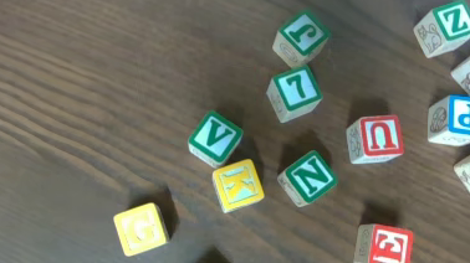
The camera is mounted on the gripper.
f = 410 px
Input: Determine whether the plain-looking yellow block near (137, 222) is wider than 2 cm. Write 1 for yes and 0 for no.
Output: 1
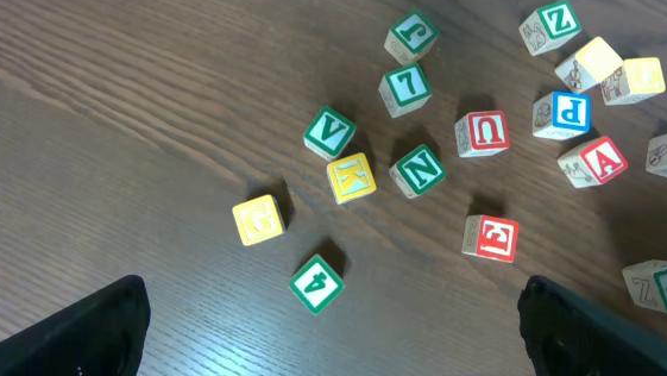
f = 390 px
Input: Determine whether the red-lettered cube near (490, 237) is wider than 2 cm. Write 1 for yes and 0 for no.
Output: 1
